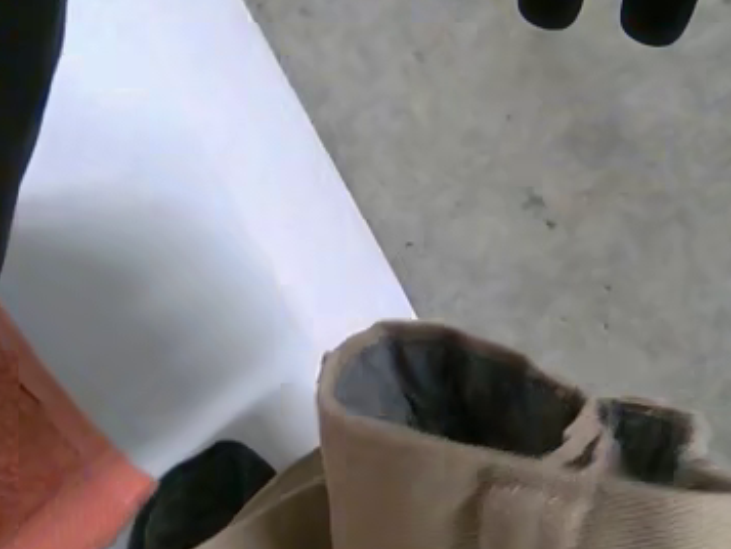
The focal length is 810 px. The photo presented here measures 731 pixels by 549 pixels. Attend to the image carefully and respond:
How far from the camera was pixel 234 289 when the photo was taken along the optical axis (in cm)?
34.3

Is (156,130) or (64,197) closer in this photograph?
(64,197)

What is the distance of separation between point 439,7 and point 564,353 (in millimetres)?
240

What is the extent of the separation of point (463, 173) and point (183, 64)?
0.203 meters

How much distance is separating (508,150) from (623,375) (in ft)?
0.553

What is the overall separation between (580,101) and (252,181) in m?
0.219

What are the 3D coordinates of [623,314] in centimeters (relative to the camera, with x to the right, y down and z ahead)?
(17.0, 2.6, 52.4)

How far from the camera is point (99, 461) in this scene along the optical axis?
0.224 m

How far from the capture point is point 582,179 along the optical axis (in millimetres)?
513

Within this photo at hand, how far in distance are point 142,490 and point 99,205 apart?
10.6 cm

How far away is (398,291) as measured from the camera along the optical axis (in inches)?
21.56

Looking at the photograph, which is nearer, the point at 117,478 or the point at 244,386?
the point at 117,478

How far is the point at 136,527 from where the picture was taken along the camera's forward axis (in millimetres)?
222

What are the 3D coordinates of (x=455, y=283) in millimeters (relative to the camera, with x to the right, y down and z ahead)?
(62, 7, 550)

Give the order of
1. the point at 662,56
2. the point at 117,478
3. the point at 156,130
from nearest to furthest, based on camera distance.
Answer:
the point at 117,478, the point at 156,130, the point at 662,56

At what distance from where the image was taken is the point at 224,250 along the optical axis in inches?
13.89

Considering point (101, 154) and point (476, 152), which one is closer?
point (101, 154)

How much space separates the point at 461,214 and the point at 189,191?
0.235m

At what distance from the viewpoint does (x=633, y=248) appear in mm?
513

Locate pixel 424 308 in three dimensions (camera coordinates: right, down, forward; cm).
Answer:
(4.2, 2.4, 55.9)

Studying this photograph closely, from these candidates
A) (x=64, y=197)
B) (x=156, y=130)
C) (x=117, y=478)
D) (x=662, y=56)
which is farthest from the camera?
(x=662, y=56)

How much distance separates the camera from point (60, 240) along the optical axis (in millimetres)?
259

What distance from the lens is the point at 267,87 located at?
503 millimetres
